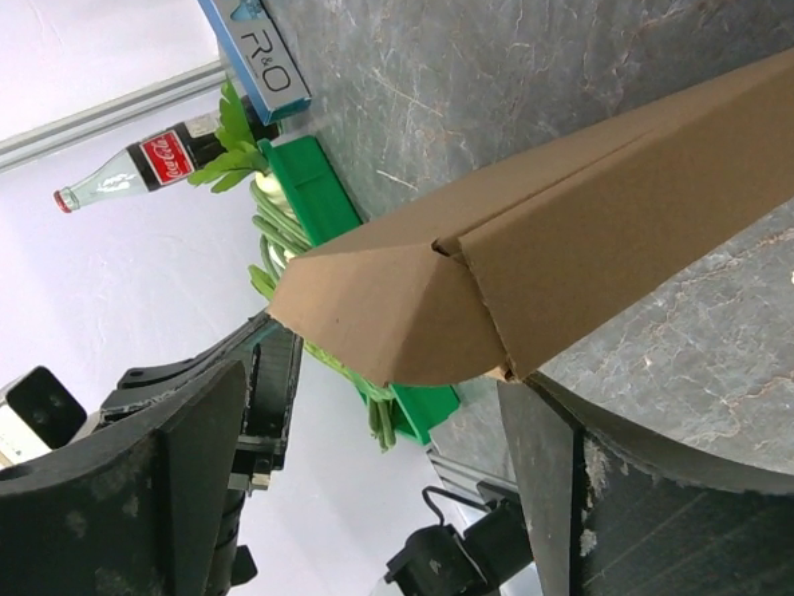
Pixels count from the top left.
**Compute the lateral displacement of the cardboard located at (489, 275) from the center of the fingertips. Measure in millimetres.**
Just about 25 mm to the right.

